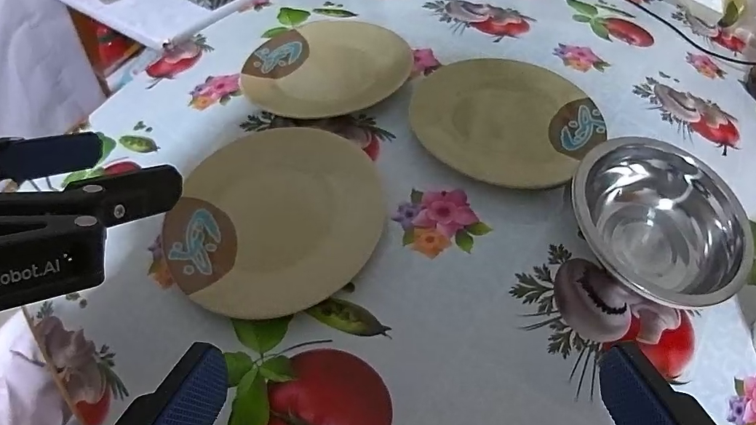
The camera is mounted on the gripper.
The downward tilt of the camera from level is 52°.
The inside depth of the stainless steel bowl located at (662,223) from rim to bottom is 0.038 m.
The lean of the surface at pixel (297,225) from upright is 88°.
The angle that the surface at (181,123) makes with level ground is 0°.
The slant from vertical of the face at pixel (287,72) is 81°.
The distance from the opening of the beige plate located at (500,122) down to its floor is 0.012 m.
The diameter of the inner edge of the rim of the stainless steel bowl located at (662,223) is 0.114 m.
